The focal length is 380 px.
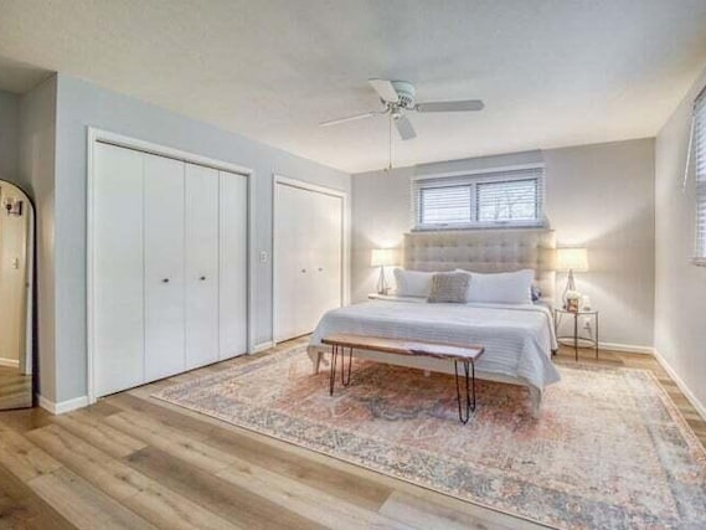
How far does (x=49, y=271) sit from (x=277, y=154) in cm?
268

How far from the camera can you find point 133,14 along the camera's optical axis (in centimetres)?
216

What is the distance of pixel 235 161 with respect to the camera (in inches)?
166

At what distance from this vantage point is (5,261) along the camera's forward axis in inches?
122

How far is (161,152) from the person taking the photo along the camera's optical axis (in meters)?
3.53

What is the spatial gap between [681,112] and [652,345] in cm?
255

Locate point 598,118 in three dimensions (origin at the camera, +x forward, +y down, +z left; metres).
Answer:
(3.60, -1.44, -2.42)

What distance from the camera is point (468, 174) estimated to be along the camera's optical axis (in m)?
5.19

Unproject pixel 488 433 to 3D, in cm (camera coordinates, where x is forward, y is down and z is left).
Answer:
(241, 110, -88)

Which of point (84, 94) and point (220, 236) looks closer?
point (84, 94)

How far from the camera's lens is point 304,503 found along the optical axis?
5.91 ft

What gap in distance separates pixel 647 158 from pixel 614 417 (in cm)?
316

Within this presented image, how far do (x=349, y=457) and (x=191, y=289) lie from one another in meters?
2.49

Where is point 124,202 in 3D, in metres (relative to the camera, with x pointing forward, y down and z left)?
(3.31, -0.53, 1.95)

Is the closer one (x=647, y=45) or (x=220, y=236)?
(x=647, y=45)

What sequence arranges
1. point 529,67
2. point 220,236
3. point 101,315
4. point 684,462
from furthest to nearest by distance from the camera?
point 220,236 > point 101,315 > point 529,67 > point 684,462

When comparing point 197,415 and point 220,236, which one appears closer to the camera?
point 197,415

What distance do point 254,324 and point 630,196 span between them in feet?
15.3

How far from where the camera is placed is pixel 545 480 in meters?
1.89

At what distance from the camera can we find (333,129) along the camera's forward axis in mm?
4028

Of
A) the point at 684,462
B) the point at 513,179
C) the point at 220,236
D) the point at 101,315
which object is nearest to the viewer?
the point at 684,462

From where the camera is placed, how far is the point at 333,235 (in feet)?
19.2

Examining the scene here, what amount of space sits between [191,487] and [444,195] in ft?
15.2
